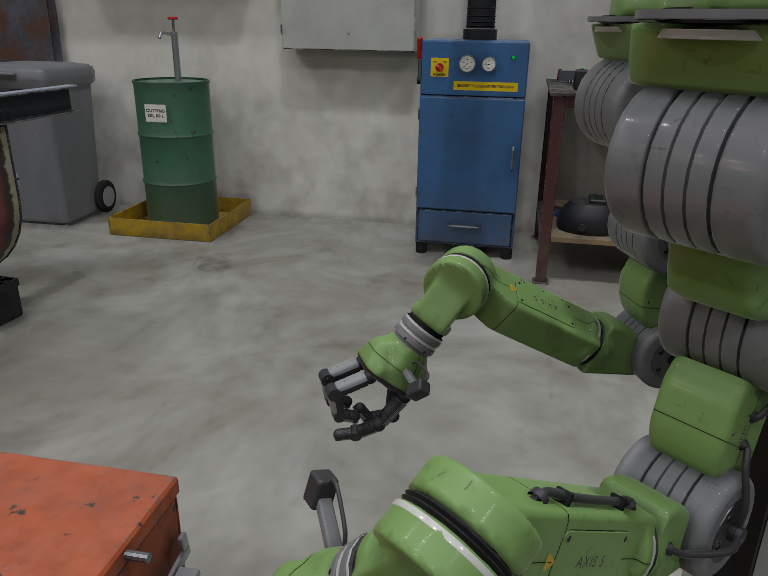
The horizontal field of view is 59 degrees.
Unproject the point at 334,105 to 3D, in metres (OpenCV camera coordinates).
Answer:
(-0.284, -1.048, 3.911)

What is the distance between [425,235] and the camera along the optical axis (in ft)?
11.528

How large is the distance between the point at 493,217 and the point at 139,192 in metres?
2.324

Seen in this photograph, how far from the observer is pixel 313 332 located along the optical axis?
2.641 meters

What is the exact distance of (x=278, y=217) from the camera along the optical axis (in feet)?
13.698

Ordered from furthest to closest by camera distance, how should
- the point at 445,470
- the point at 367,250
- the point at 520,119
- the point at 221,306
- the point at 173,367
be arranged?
the point at 367,250
the point at 520,119
the point at 221,306
the point at 173,367
the point at 445,470

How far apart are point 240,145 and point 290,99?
429mm

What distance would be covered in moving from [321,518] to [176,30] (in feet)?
13.081

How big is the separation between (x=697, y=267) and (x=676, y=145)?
12.0cm

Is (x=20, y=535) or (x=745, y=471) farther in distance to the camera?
(x=20, y=535)

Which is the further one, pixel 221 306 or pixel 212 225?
pixel 212 225

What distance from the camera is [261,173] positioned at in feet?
13.599

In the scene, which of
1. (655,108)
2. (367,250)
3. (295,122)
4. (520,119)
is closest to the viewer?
(655,108)

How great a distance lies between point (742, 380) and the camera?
0.539m

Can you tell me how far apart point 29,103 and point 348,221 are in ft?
6.505

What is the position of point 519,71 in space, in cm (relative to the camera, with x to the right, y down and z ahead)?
(62.8, -100.3, 315.6)

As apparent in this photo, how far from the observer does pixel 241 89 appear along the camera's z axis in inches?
156.86

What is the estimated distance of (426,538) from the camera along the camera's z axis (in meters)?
0.354

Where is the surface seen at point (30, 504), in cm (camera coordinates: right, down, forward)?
(-44.7, 27.4, 86.1)

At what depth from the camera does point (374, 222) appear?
410.3 centimetres

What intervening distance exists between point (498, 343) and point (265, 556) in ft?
4.313

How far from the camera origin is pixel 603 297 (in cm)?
302.6
